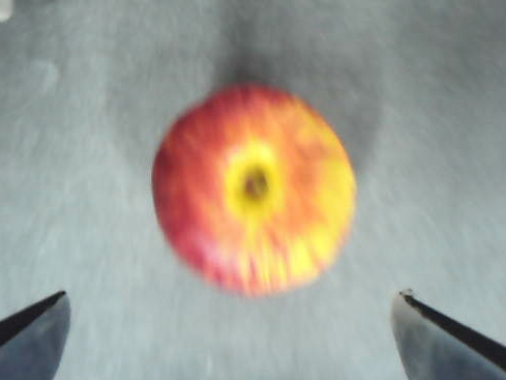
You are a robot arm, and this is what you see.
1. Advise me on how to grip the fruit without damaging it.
Grip gently around its sides.
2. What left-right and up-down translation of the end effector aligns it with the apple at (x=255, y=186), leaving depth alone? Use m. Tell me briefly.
Slide 0.006 meters right and 0.025 meters up.
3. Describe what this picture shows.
A blurry view from above shows a red and yellow apple on a grey surface, with two gripper fingertips at the lower corners.
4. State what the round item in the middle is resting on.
The apple is on a plain grey surface.
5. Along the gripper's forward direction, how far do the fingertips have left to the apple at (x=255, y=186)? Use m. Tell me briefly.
0.032 meters forward.
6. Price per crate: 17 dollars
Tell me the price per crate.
The price per crate is 17 dollars.
